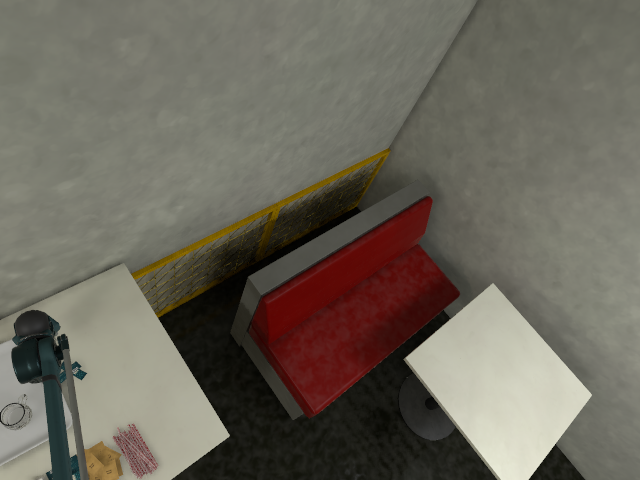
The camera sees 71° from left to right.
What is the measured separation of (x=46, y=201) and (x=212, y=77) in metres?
0.59

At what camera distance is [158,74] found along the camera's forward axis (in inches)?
46.25

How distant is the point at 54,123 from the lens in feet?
3.58

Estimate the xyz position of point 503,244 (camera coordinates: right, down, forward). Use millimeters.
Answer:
(1005, 25, 2459)

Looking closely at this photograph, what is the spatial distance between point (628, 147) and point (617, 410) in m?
1.44

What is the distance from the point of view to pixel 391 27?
5.605ft

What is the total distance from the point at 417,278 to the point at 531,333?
25.93 inches

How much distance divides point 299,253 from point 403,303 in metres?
0.77

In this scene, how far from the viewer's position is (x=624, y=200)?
73.92 inches

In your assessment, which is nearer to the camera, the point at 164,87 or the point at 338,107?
the point at 164,87

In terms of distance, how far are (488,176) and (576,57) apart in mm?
698

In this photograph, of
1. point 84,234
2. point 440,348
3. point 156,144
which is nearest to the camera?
point 156,144

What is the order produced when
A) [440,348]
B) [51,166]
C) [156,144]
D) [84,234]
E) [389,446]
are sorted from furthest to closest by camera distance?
[389,446], [440,348], [84,234], [156,144], [51,166]

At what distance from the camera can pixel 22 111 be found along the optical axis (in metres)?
1.01

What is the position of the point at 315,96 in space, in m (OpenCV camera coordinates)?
(-0.018, -0.563, 1.761)

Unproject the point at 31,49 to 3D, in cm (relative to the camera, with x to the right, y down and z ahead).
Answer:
(-58.7, -38.7, 91.4)

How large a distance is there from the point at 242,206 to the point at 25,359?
1.17 meters

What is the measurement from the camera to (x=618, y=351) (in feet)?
7.25

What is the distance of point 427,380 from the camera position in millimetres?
2004

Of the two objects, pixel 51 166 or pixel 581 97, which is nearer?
pixel 51 166

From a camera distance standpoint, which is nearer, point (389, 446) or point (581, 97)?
point (581, 97)

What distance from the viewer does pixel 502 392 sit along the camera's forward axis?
207.5 centimetres

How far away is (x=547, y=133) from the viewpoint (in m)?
2.00
